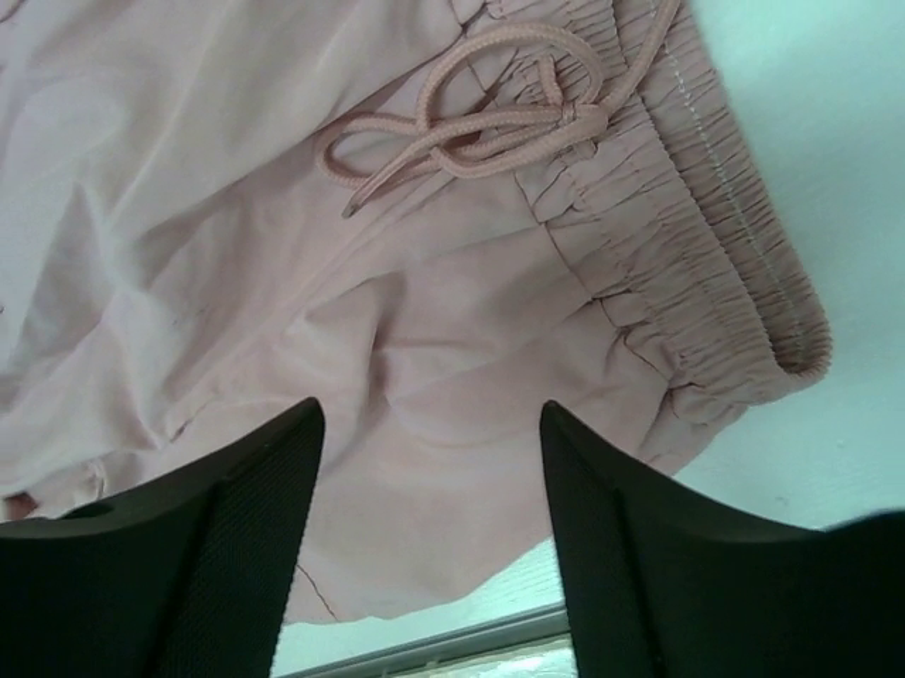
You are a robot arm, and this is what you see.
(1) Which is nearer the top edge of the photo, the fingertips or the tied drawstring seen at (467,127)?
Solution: The tied drawstring seen at (467,127) is nearer the top of the photo than the fingertips.
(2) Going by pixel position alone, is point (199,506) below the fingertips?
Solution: Yes.
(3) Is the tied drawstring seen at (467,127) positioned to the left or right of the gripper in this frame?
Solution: Right, that's it.
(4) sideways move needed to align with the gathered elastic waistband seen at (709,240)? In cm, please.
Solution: Something like 9.0 cm right.
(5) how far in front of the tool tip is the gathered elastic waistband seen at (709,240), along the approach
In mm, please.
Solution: Something like 60 mm.
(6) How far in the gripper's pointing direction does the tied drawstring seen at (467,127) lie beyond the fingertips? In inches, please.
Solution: About 3.3 in, forward only.
